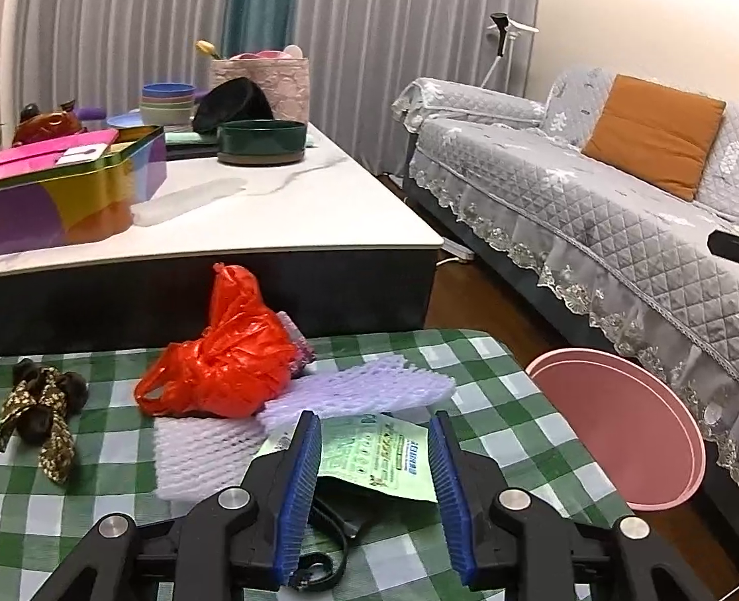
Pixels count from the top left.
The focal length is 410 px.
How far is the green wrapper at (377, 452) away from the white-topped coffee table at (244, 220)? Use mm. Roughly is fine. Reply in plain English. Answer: Straight-line distance, the green wrapper at (377, 452) to the white-topped coffee table at (244, 220): 245 mm.
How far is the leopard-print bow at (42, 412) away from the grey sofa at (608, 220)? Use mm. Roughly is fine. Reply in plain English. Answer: Straight-line distance, the leopard-print bow at (42, 412) to the grey sofa at (608, 220): 938 mm.
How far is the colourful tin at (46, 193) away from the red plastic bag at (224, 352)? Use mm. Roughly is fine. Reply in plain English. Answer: Straight-line distance, the colourful tin at (46, 193) to the red plastic bag at (224, 352): 231 mm.
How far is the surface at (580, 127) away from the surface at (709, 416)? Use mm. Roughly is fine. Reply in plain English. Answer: Straight-line distance, the surface at (580, 127) to the surface at (709, 416): 1441 mm.
